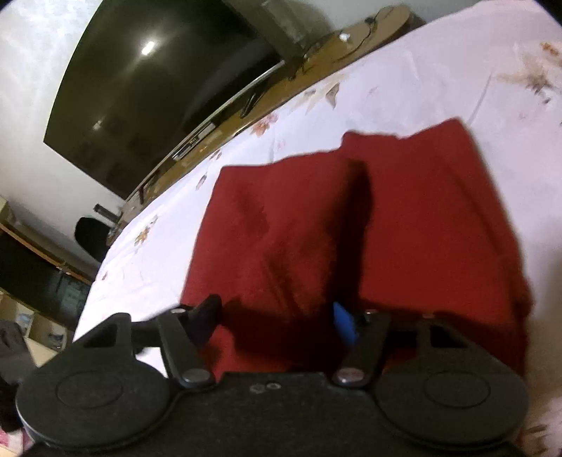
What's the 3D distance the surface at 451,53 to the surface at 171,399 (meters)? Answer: ~0.411 m
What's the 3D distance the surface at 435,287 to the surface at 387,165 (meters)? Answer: ~0.106 m
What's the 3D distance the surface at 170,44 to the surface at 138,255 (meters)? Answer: ~0.717 m
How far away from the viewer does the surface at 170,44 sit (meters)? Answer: ~0.659 m
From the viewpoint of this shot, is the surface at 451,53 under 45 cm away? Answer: Yes
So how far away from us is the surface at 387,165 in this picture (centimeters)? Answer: ~18.3 cm
